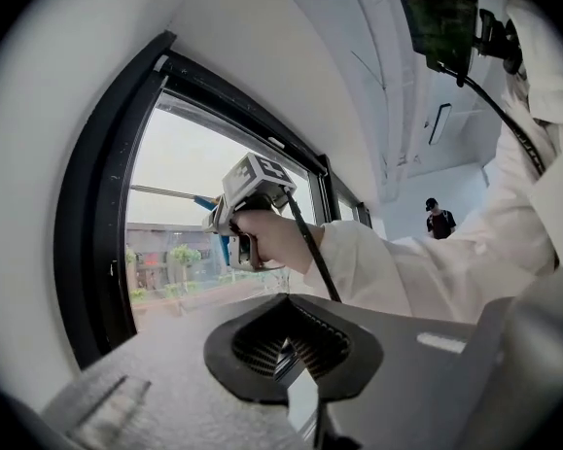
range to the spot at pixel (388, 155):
47 in
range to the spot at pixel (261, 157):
8 in
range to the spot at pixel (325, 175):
31 in
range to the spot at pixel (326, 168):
31 in
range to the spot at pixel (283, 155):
25 in
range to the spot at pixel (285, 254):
7 in
